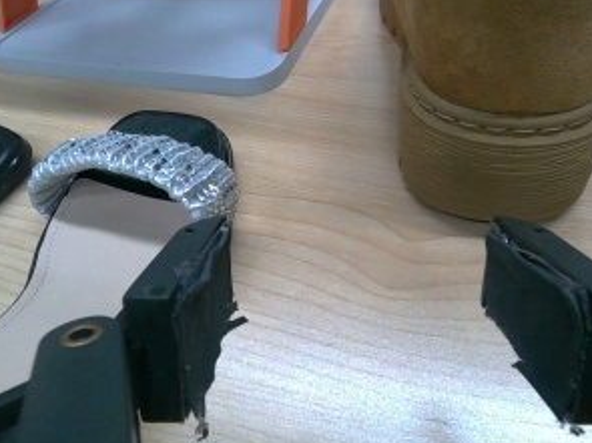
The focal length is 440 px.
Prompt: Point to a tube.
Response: tube not found

